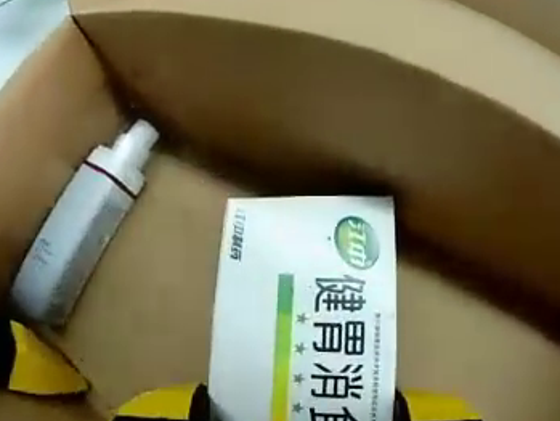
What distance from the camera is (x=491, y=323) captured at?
12.3 centimetres

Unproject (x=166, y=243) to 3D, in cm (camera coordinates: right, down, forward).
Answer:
(-5.6, 1.6, 15.9)

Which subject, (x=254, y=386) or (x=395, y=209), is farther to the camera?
(x=395, y=209)

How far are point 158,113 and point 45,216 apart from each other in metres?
0.08

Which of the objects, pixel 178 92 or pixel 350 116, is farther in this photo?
pixel 178 92

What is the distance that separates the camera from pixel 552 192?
72 mm

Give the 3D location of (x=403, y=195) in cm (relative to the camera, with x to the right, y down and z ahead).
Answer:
(4.4, -0.6, 11.7)

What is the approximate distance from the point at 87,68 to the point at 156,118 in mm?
48

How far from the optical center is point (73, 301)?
14.4cm

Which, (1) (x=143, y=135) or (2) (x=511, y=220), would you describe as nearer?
(2) (x=511, y=220)

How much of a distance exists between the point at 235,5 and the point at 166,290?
12.4 cm

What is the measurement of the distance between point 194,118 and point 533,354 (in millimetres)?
193

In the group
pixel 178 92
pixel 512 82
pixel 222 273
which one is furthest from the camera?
pixel 178 92

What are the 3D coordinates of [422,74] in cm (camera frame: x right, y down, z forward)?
(3.4, -3.3, 7.1)

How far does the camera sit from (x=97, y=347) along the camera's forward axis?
141 millimetres

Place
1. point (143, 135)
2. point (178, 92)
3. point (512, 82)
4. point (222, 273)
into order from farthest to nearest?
point (143, 135) > point (178, 92) > point (222, 273) > point (512, 82)

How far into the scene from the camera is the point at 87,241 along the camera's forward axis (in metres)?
0.14

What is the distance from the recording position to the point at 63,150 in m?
0.14

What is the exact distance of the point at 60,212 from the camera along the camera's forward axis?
14.1cm

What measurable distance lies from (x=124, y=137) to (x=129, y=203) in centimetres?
3.4

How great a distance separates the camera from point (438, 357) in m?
0.12

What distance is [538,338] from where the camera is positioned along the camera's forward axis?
0.12m

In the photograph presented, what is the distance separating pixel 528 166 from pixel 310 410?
0.09 m
